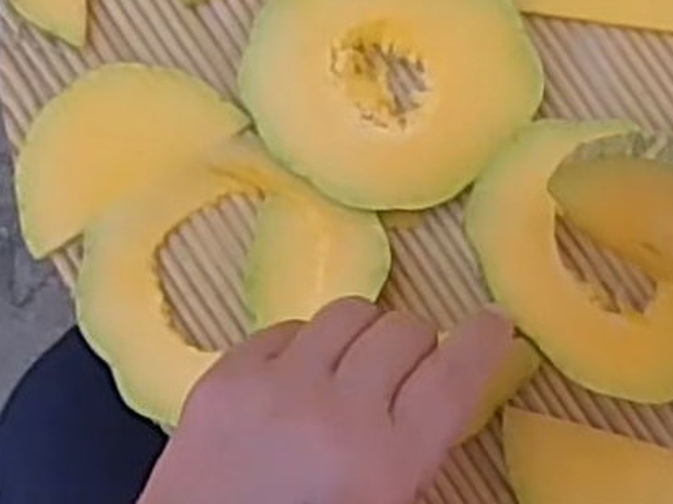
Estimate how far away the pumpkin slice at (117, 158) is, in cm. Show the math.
Opposite edges: (23, 240), (234, 104)
Real size: about 9.6 cm
Size in the image = sqrt((234 - 23)^2 + (240 - 104)^2) = 251 px
Focal length: about 1110 px
Distance = focal length * real size / size in the image = 1110 * 9.6 / 251 = 42.5 cm
